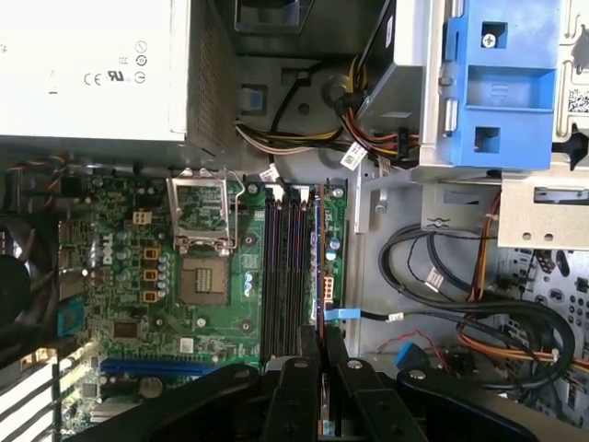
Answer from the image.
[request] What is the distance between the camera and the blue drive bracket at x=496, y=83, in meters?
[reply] Somewhere near 0.156 m.
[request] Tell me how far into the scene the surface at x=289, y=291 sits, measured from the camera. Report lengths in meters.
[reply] 0.308 m.
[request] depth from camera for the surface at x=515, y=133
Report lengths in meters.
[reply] It's roughly 0.152 m from the lens.
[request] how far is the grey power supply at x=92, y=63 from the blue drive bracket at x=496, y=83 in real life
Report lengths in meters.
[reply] The distance is about 0.179 m.
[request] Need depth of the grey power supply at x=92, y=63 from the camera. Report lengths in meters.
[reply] 0.163 m from the camera.
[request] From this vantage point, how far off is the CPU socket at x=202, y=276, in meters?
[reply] I'd estimate 0.312 m.
